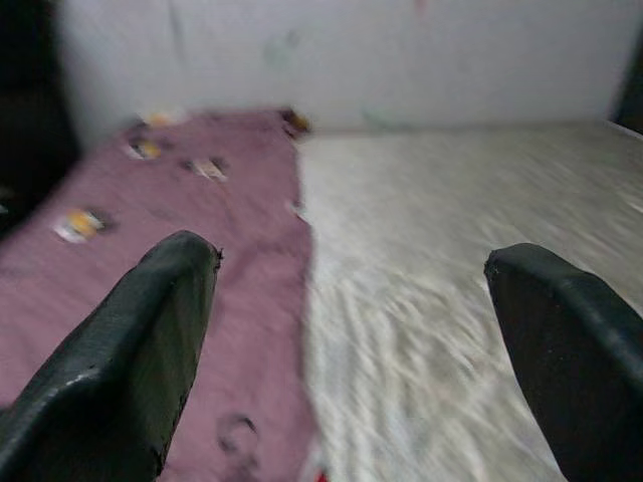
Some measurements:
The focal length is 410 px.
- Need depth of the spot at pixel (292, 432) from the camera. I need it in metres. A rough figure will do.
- I'd say 0.45m.
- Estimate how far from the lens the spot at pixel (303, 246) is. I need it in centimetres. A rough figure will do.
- About 80cm from the camera.
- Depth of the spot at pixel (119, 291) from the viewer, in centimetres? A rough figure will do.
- The spot at pixel (119, 291) sits about 7cm away.
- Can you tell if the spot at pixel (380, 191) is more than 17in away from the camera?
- yes
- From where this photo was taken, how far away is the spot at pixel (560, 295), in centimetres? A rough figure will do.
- The spot at pixel (560, 295) sits about 7cm away.
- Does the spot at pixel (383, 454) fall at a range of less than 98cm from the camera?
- yes
